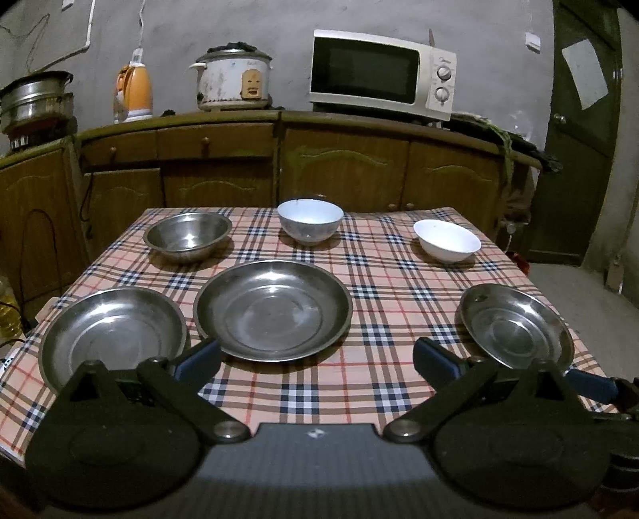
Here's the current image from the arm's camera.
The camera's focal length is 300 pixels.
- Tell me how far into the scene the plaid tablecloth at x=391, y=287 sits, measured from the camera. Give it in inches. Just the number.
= 19.8
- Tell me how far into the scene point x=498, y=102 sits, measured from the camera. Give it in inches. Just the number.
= 44.0
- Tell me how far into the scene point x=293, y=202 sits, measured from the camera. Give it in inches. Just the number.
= 24.9
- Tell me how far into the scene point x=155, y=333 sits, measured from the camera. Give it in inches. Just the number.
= 14.0
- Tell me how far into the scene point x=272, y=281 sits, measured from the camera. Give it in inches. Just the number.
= 18.7
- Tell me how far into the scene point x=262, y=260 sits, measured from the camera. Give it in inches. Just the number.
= 19.3
